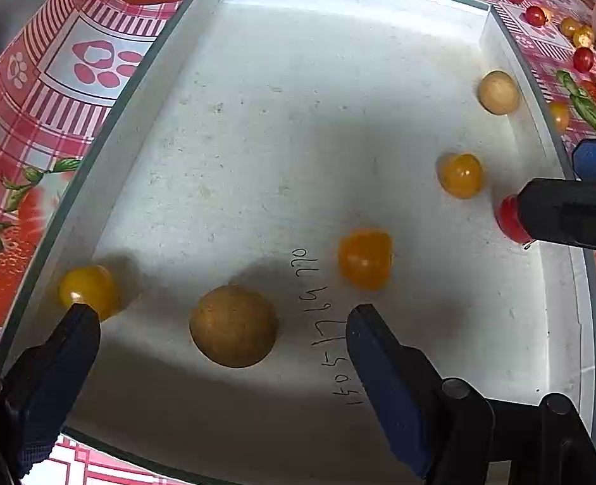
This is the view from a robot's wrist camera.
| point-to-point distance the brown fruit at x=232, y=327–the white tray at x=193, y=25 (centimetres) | 19.0 |
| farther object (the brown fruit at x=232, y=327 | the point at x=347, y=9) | point at x=347, y=9 |
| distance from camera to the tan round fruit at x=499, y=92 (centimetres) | 19.5 |
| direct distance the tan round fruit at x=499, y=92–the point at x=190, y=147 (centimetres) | 17.7 |
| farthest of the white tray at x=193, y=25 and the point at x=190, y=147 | white tray at x=193, y=25 |
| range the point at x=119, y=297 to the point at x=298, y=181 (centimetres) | 9.0 |
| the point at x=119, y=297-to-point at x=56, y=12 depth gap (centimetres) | 3.1 |
